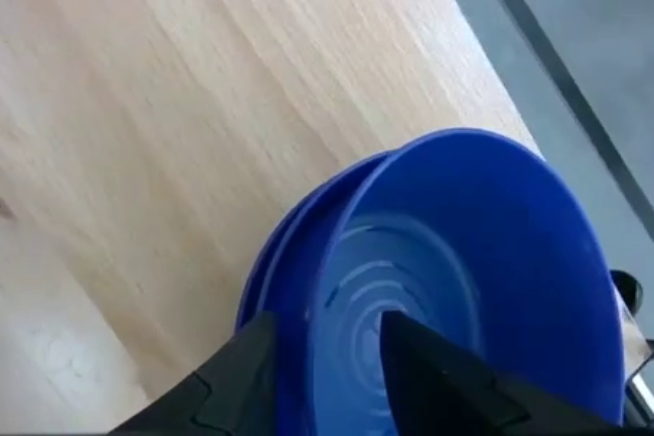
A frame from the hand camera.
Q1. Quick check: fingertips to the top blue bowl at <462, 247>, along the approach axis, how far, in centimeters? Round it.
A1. 6 cm

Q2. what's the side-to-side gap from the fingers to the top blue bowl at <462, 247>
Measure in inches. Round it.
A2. Right 2 in

